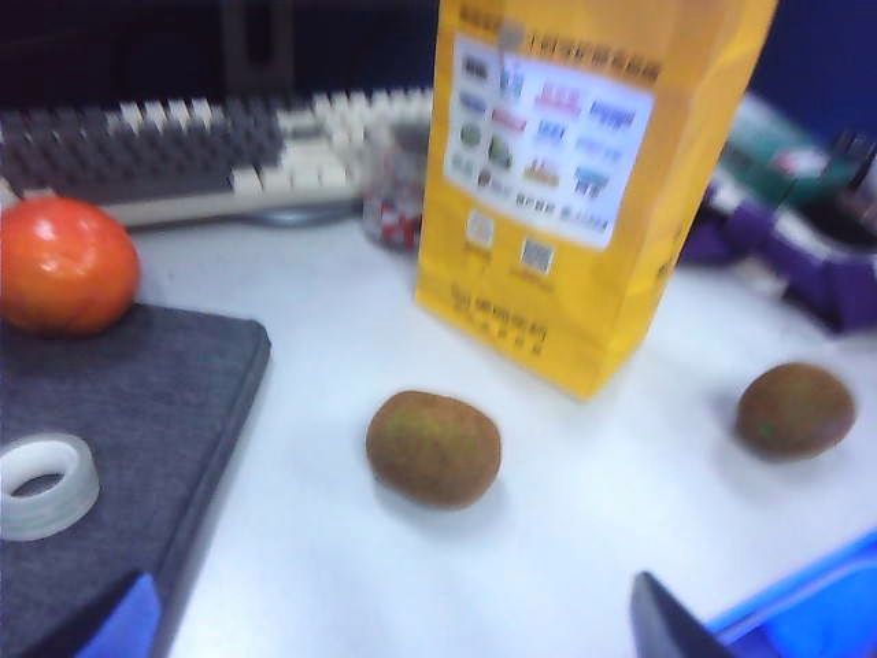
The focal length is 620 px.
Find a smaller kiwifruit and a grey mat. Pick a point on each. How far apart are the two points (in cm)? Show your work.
Smaller kiwifruit: pixel (435, 447), depth ≈ 29.9 cm
Grey mat: pixel (139, 398), depth ≈ 32.6 cm
Gap in the image plane ≈ 15.7 cm
Depth gap = 32.6 - 29.9 = 2.7 cm
Straight-line distance = √(gap in the image plane² + depth gap²) = √(15.7² + 2.7²) = 15.9 cm
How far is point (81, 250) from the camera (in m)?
0.322
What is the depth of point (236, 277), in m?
0.459
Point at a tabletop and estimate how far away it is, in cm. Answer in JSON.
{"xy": [576, 521], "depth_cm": 33.2}
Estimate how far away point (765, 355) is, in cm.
46.9
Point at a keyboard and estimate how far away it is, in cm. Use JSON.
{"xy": [207, 152], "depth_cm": 51.6}
